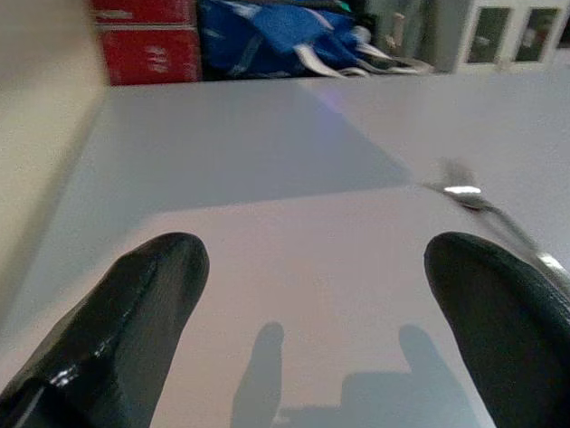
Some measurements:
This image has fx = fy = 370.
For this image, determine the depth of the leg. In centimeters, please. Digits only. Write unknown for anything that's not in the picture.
unknown

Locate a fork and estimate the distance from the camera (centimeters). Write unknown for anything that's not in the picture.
(483, 210), 30.4 cm

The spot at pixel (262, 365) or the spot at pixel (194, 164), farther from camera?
spot at pixel (194, 164)

